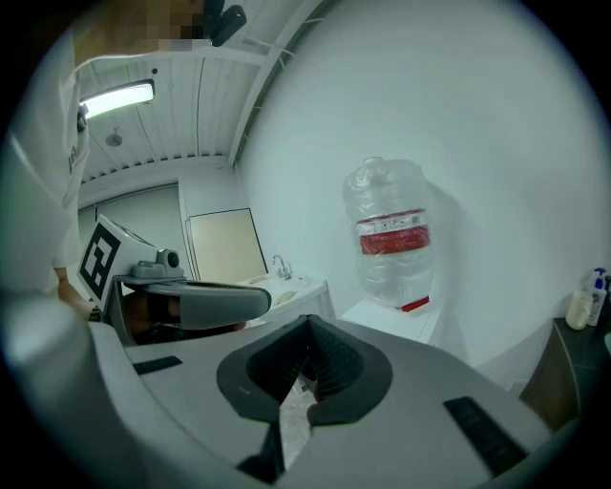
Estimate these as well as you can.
<question>Camera distance of the spot at (223, 234)? Give it in inches. Roughly is fine. Digits only.</question>
<answer>70</answer>
<question>Please tell me the depth of the spot at (293, 118) as seen from the camera. Give it in inches. Roughly is fine. Digits only.</question>
<answer>34</answer>
<question>Checking: how far is the spot at (354, 296) from my camera right now? Give it in inches. Roughly is fine. Digits only.</question>
<answer>31</answer>
<question>Is it the case that the spot at (368, 212) lies farther from the camera than the spot at (336, 295)?</question>
<answer>Nope</answer>
<question>At what distance from the camera does the spot at (291, 298) appear? Give it in inches. Roughly is fine. Digits only.</question>
<answer>34</answer>
